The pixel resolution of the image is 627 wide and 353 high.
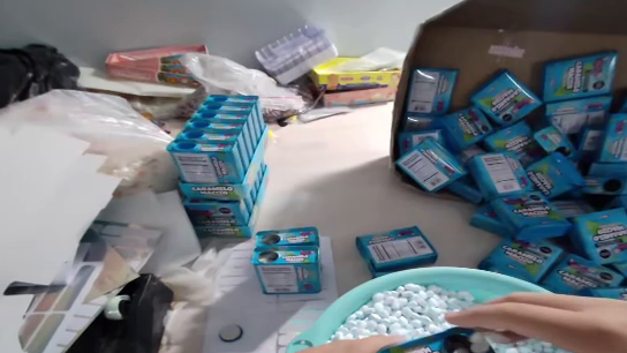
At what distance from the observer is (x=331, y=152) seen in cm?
91.9

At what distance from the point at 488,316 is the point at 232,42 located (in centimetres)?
155.1

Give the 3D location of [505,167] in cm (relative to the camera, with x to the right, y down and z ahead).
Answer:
(31.1, -1.9, 59.0)

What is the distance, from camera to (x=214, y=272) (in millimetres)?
508

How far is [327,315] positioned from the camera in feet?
1.07

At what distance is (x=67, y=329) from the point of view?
1.187ft

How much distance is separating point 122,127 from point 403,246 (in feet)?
1.64

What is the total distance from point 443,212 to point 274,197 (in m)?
0.30

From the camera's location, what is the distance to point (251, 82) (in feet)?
2.84

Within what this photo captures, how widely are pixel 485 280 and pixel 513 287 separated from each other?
35mm

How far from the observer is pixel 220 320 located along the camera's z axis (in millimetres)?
432

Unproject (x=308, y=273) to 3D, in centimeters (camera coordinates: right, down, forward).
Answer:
(-0.6, 15.5, 42.7)

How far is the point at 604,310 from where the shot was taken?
0.14 m

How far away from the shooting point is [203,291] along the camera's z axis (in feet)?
1.55

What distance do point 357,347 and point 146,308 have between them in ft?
1.04

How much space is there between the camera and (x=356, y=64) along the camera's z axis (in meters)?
1.03

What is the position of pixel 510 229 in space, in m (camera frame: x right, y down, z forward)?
(0.293, 0.102, 0.515)
